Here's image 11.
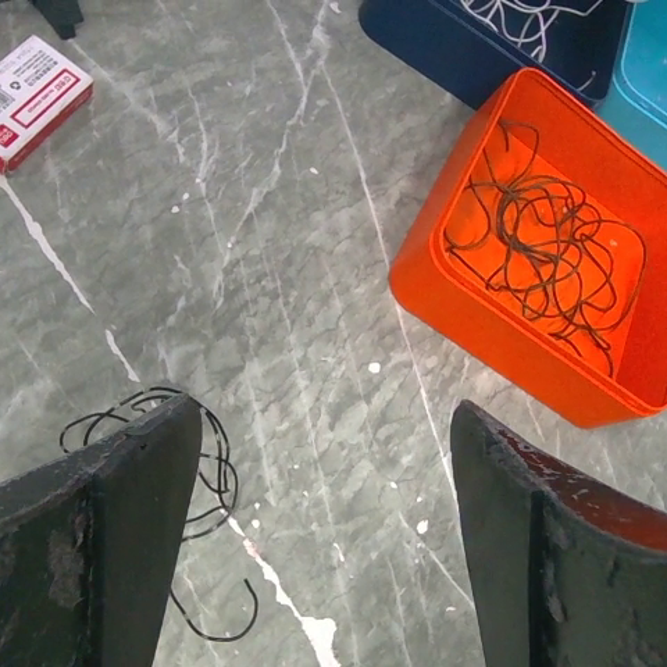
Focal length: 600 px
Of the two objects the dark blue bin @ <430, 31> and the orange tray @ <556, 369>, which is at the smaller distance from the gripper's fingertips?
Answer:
the orange tray
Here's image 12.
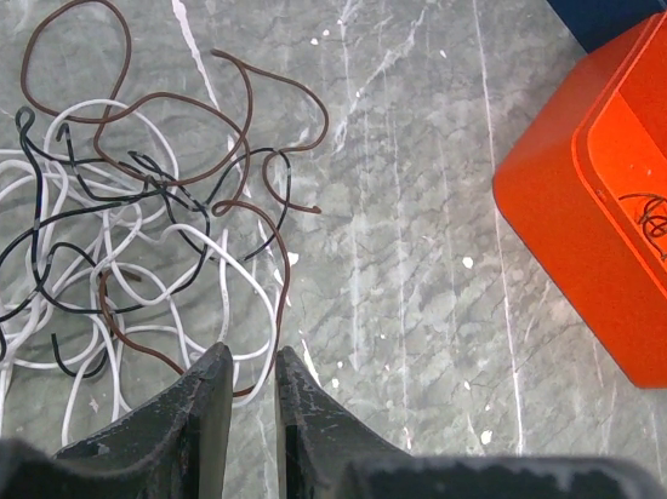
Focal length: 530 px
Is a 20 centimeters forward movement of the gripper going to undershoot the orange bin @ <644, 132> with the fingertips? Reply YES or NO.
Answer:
YES
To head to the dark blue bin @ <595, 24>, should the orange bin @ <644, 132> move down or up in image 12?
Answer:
up
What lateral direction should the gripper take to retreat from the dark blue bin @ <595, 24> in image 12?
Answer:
left
